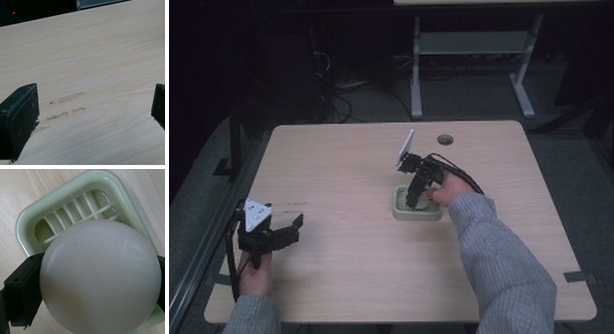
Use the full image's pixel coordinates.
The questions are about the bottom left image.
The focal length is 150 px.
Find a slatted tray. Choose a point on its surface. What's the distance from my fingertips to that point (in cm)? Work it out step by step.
Where the fingertips would meet: at (93, 260), depth ≈ 11.2 cm
Slatted tray: at (26, 217), depth ≈ 10.6 cm
Ahead = object depth − fingertip depth = 10.6 − 11.2 = -0.6 cm
Right of the fingertips ≈ -4.8 cm
Down from the fingertips ≈ -3.1 cm
Distance = √(ahead² + right² + down²) = √((-0.6)² + (-4.8)² + (-3.1)²) = 5.7 cm
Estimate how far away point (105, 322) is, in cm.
7.6
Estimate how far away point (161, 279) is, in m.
0.081
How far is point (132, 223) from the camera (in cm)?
9.9
